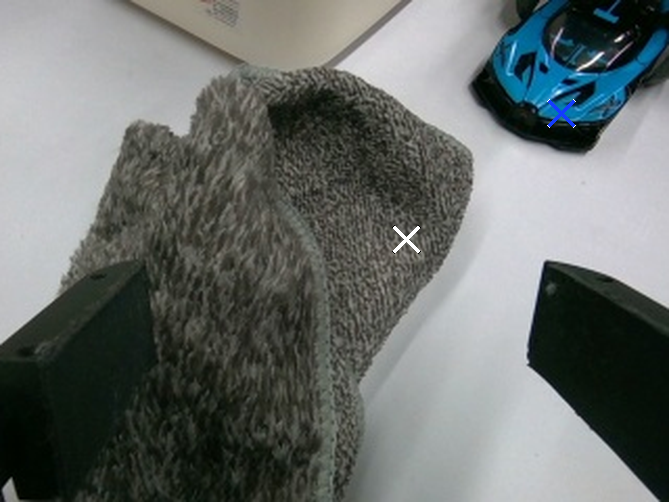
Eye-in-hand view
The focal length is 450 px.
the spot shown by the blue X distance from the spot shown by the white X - 10.9 cm.
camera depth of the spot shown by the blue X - 21.7 cm.
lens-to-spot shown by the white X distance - 17.1 cm.
